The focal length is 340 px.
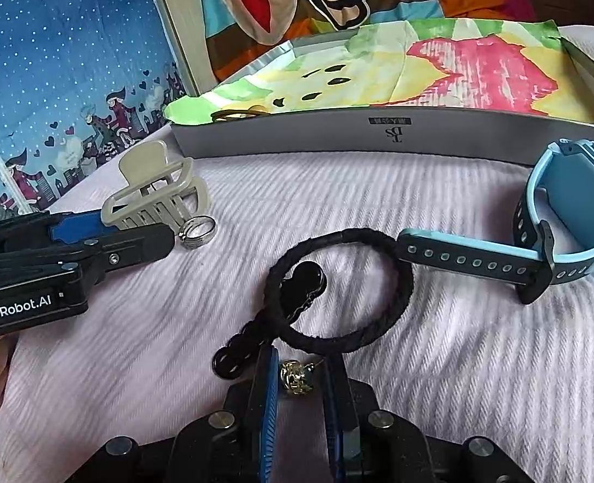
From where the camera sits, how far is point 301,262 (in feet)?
0.422

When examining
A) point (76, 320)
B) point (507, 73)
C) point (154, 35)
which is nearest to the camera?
point (76, 320)

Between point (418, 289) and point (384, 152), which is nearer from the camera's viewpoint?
point (418, 289)

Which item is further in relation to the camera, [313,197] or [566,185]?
[313,197]

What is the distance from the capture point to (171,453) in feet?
0.193

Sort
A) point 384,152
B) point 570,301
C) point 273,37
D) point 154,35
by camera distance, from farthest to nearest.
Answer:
point 273,37 → point 154,35 → point 384,152 → point 570,301

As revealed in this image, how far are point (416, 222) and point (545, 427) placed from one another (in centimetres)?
9.2

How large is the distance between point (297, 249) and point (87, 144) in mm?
902

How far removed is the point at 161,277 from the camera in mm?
154

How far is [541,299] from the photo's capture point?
3.67 inches

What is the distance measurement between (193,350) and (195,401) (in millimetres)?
22

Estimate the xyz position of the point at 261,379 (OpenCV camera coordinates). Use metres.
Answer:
(-0.010, 0.040, 0.092)

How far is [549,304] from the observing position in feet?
0.296

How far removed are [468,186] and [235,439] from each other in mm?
140

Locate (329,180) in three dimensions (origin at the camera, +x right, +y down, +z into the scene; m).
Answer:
(0.017, -0.032, 0.174)

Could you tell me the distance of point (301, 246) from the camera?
0.448 feet

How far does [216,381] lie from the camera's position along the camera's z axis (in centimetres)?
11.1

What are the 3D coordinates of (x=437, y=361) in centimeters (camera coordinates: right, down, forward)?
(4.3, 3.6, 9.2)

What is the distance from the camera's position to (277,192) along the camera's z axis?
0.179 metres

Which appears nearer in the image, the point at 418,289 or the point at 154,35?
the point at 418,289

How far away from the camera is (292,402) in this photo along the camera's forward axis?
0.324 ft

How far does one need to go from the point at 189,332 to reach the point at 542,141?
0.191m

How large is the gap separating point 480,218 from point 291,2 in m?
1.303
